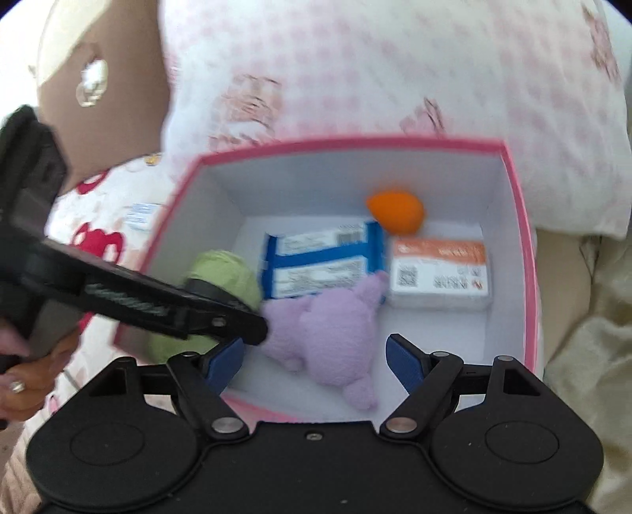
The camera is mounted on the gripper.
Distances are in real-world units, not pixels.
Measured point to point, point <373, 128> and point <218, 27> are 23.3 centimetres apart.
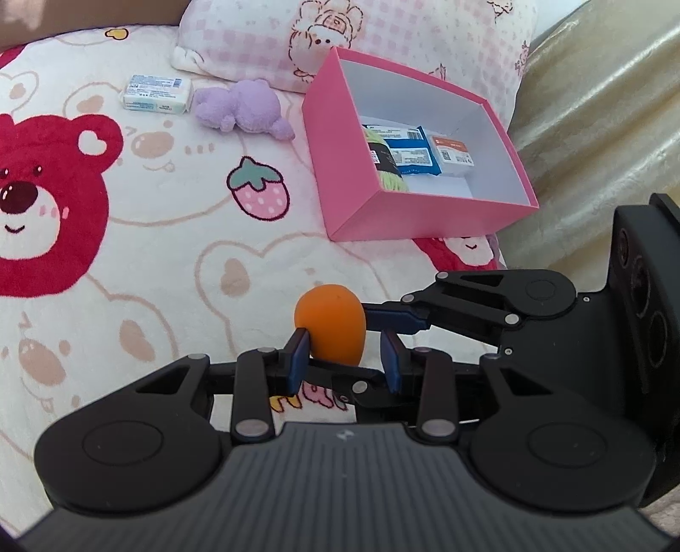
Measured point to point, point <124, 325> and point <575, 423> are 28.9 centimetres apart.
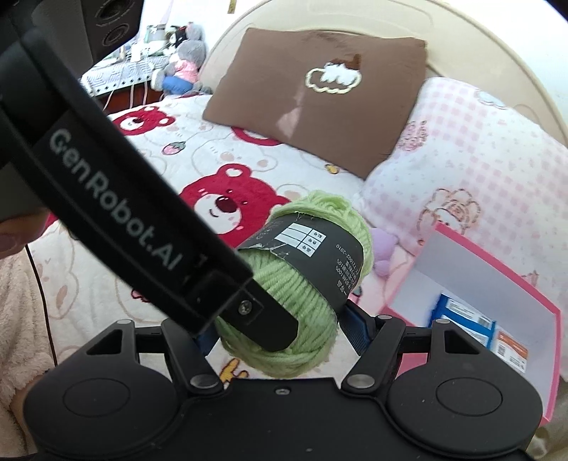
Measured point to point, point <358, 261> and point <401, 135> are 47.6 centimetres apart.
